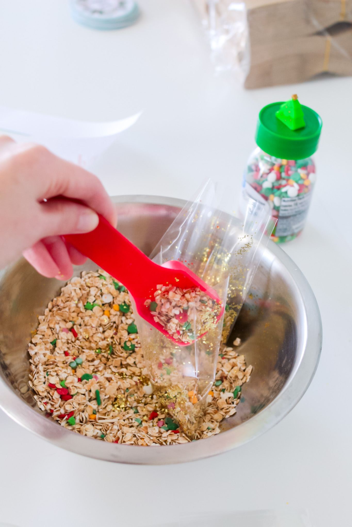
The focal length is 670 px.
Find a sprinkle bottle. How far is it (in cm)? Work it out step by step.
Pixel: (285, 164)
Opposite edges: (279, 242), (293, 95)
Apparent span = √((293 − 279)² + (242 − 95)²) = 148 px
True span ≈ 12.2 cm
Distance from the camera = focal length × true span ÷ apparent span = 670 × 12.2 ÷ 148 = 55.2 cm
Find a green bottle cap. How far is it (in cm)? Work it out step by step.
Pixel: (287, 130)
Opposite edges: (257, 126), (320, 134)
Apparent span = √((320 − 257)² + (134 − 126)²) = 64 px
True span ≈ 4.8 cm
Distance from the camera = focal length × true span ÷ apparent span = 670 × 4.8 ÷ 64 = 50.2 cm
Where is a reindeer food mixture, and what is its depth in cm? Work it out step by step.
Pixel: (112, 369)
Opposite edges: (38, 328), (218, 429)
Apparent span = √((218 − 38)² + (429 − 328)²) = 206 px
True span ≈ 15.6 cm
Distance from the camera = focal length × true span ÷ apparent span = 670 × 15.6 ÷ 206 = 50.7 cm
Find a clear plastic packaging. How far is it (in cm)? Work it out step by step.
Pixel: (214, 267)
Opposite edges: (168, 427), (212, 185)
Apparent span = √((212 − 168)² + (427 − 185)²) = 246 px
True span ≈ 18.8 cm
Distance from the camera = focal length × true span ÷ apparent span = 670 × 18.8 ÷ 246 = 51.2 cm
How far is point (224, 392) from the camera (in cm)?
50.2
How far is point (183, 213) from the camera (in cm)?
52.7
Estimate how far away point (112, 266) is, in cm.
47.4
